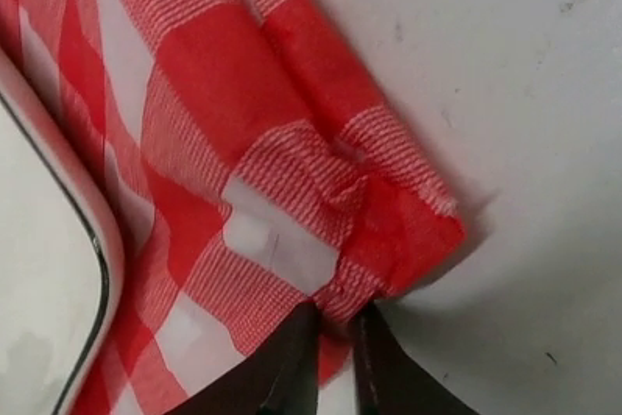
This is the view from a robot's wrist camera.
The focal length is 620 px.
<question>Quick one: lateral offset from the jaws to the red-and-white checked cloth near (264, 180)? Tell me briefly.</question>
<answer>1.4 cm to the left, roughly.</answer>
<question>what is distance of the red-and-white checked cloth near (264, 180) to the camera
Tell me briefly.</question>
<answer>Roughly 12.7 cm.</answer>
